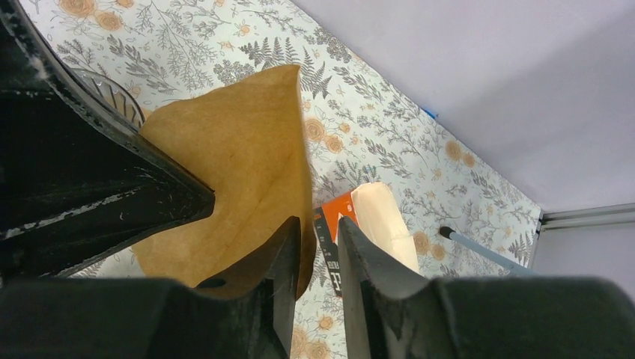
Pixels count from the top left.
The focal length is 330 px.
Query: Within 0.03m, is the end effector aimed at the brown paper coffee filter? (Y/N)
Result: N
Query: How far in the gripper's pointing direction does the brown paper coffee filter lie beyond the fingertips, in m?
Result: around 0.017m
